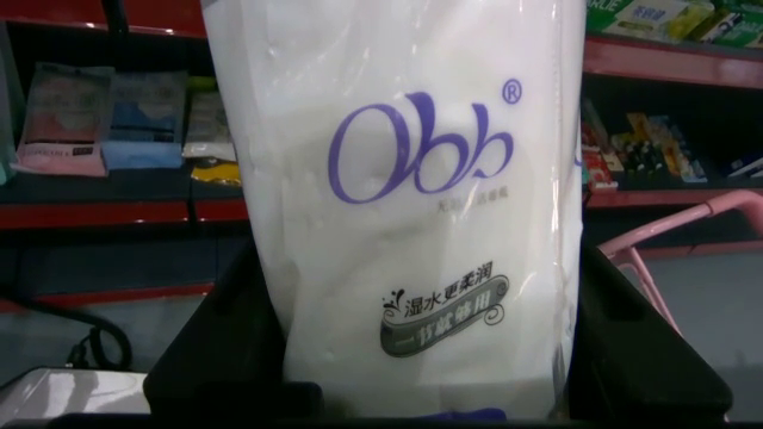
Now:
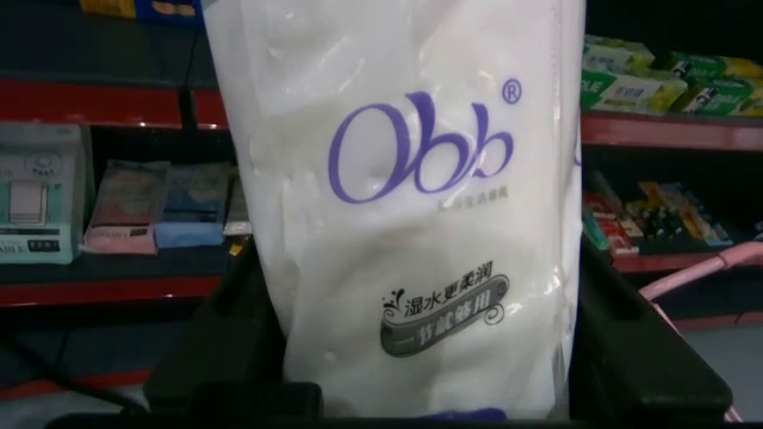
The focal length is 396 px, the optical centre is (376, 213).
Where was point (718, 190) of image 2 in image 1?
[703, 125]
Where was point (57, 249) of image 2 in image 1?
out of view
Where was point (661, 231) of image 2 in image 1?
[641, 167]
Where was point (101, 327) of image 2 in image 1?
[59, 247]
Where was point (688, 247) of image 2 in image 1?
[665, 183]
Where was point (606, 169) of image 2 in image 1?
[595, 99]
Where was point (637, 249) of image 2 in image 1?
[616, 184]
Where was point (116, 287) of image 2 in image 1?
[63, 211]
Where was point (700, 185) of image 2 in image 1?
[686, 119]
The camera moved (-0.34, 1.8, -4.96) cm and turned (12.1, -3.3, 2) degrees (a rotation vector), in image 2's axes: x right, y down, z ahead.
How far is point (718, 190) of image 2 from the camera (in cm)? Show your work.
Match in image 1: (703, 125)
Lens distortion: small
Without the rotation = (703, 125) rotated by (-12.1, 3.3, -2) degrees = (731, 196)
Disparity in x = 731 − 718 = 13 px
Pixels from centre = 731 − 376 = 355 px
Depth = (focal length × move right − pixels from centre × move ahead) / disparity = (396 × (-0.34) − 355 × (-4.96)) / 13 = (-134.64 − (-1760.8)) / 13 = 1626.16 / 13 = 125.1 cm
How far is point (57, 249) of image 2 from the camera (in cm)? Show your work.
Match in image 1: out of view, so can't triangulate
Depth ≈ 66.6 cm
